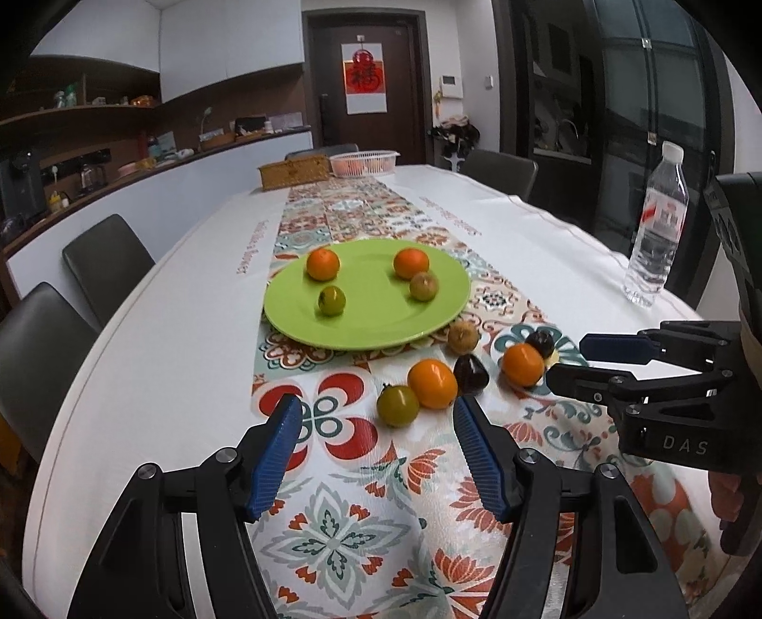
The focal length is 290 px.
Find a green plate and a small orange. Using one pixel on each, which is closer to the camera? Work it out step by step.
Green plate: pixel (382, 316), depth ≈ 28.0 cm
Small orange: pixel (432, 381), depth ≈ 18.8 cm
Depths: 18.8 < 28.0
Closer to the camera: small orange
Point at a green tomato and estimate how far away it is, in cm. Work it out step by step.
Position in the image: (332, 302)
Edges: (329, 315), (334, 286)
Size in pixels = √((334 − 329)² + (315 − 286)²) = 29 px
Actual size ≈ 2.9 cm
Depth = focal length × actual size ÷ size in pixels = 290 × 2.9 ÷ 29 = 29.0 cm
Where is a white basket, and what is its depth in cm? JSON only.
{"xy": [366, 162], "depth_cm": 94.2}
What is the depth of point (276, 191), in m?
0.916
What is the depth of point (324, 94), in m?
1.784
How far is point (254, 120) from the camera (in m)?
1.594
